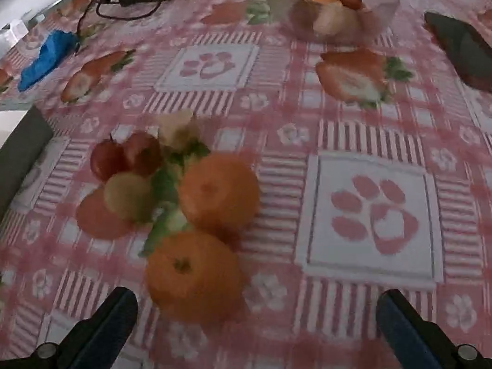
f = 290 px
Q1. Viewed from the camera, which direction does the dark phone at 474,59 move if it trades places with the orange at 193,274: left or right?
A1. Left

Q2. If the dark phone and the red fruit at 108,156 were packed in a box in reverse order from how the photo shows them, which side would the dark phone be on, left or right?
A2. Left

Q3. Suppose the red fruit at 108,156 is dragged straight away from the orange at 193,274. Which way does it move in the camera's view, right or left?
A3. Left

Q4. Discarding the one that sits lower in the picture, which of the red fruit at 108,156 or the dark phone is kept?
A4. The dark phone

